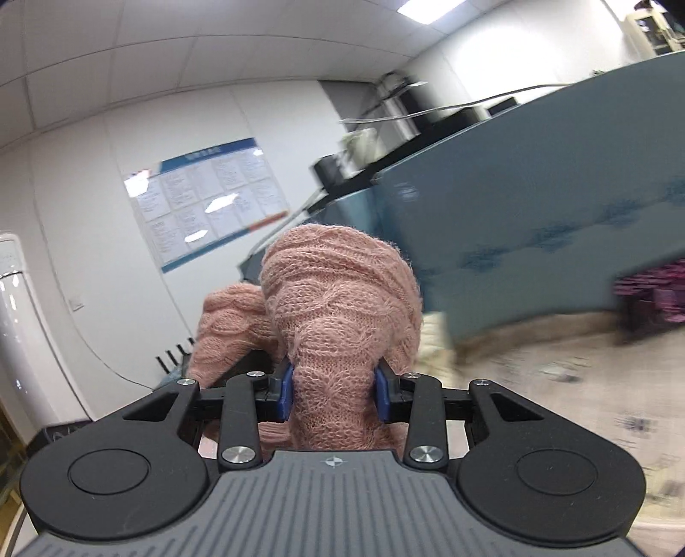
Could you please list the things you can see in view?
A gripper, pink knitted fabric, a wall board with papers, a blue-grey panel, cables and a ceiling light.
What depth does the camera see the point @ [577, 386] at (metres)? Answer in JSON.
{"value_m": 0.23}
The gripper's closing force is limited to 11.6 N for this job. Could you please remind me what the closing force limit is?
It is 11.6 N.
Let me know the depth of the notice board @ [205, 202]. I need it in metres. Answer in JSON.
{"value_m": 2.22}
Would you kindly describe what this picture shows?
A black and grey gripper holds up a bundle of pink cable-knit fabric in a white-walled room, beside a large blue-grey panel.
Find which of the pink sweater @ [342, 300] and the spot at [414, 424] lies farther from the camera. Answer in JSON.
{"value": "pink sweater @ [342, 300]"}
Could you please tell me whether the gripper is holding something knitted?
Yes, it is.
